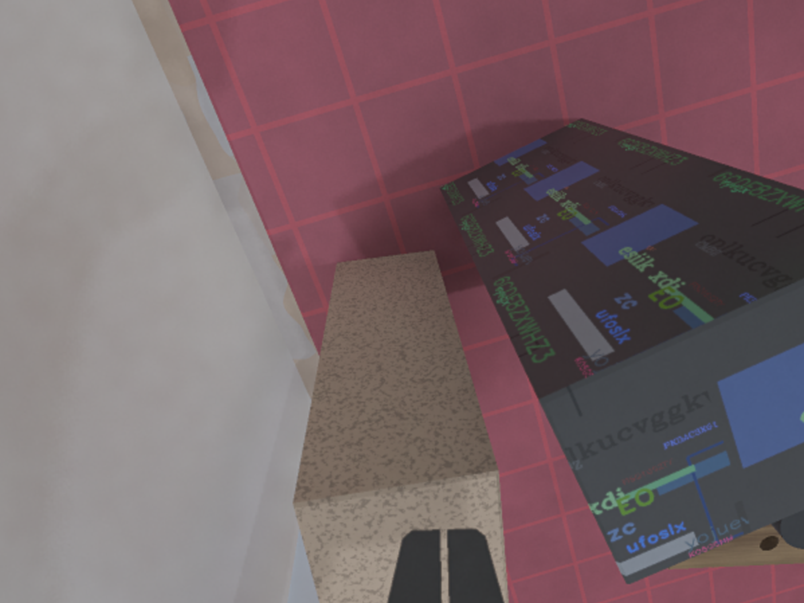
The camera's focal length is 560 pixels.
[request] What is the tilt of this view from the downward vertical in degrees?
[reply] 24°
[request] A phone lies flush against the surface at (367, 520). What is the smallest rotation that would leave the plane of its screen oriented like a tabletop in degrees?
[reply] 0°
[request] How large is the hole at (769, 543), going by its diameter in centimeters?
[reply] 1.2 centimeters
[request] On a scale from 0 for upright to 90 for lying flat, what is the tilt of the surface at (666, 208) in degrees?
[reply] 0°
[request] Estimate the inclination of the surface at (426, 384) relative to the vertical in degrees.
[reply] 0°
